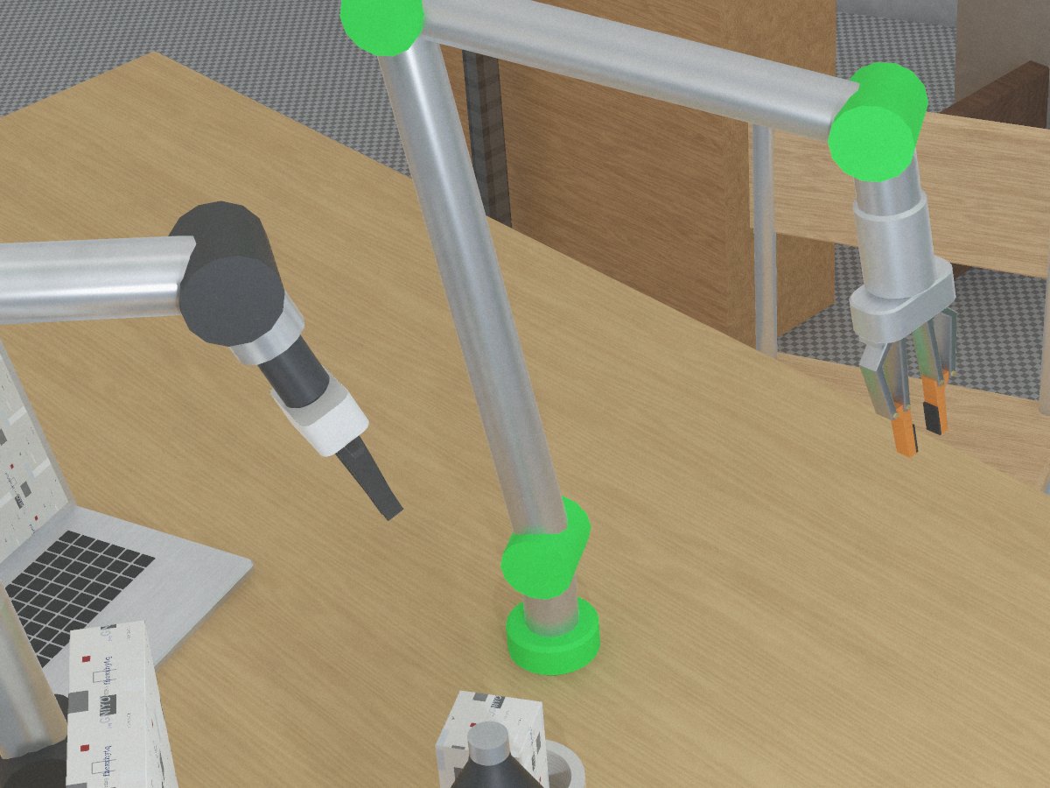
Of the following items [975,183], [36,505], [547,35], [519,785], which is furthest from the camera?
[975,183]

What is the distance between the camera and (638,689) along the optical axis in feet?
7.459

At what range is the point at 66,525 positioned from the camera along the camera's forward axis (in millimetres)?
2522

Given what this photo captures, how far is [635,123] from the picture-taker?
12.948ft

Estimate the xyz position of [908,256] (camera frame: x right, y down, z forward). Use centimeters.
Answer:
(30.5, -10.9, 194.5)

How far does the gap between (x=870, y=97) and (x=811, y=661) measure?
2.071 ft

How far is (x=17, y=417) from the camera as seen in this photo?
2484 millimetres

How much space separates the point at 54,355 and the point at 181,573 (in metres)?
0.473

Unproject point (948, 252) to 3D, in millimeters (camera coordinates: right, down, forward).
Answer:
(526, -175, 3041)

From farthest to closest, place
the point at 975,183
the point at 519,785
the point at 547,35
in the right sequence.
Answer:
the point at 975,183 > the point at 547,35 > the point at 519,785

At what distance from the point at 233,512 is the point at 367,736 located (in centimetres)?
38.6

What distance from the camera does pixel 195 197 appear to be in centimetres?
309.4

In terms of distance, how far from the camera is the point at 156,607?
240.3 centimetres

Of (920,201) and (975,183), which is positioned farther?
(975,183)

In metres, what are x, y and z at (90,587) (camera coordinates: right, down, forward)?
(-0.432, 0.192, 2.434)

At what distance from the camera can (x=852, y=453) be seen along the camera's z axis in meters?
2.554

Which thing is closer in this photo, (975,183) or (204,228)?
(204,228)

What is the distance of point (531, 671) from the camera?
7.538 ft

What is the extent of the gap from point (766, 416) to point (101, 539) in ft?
2.337

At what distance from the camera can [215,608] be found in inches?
94.71

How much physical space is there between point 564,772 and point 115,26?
3461 millimetres

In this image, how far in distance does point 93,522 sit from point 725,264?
163.8 centimetres

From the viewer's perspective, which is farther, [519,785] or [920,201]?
[920,201]
